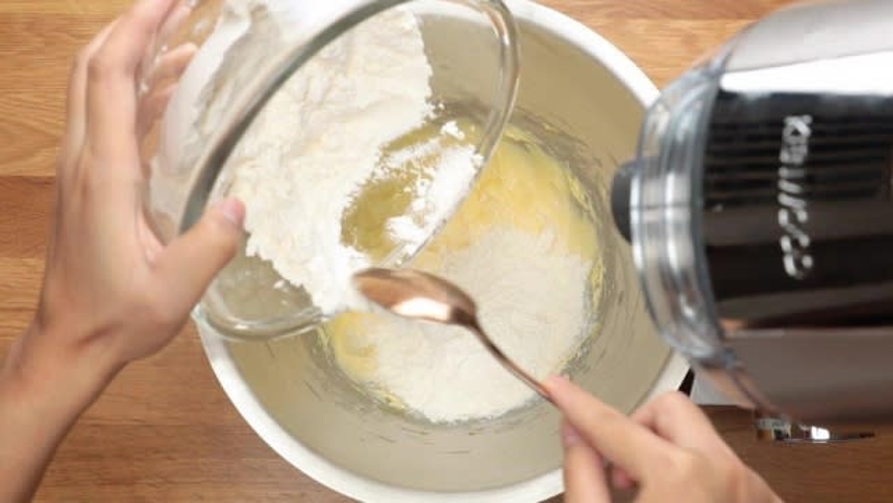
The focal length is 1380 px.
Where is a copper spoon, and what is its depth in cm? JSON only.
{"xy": [433, 308], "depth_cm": 65.3}
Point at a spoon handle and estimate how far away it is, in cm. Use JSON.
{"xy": [509, 362], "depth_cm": 63.6}
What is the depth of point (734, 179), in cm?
53.0
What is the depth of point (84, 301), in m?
0.637
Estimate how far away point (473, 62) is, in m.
0.688
